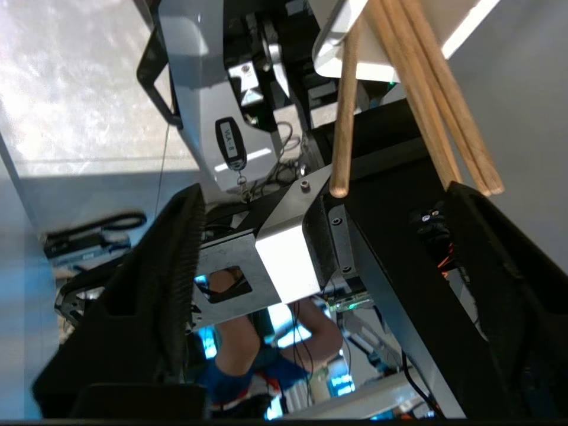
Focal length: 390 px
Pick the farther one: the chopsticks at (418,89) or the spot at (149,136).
the spot at (149,136)
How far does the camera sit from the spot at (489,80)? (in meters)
about 0.204 meters
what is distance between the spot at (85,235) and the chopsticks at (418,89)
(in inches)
about 57.3 inches
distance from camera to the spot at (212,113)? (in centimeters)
about 66.7 centimeters
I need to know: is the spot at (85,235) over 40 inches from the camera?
yep
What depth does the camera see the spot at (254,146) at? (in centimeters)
about 78.0 centimeters
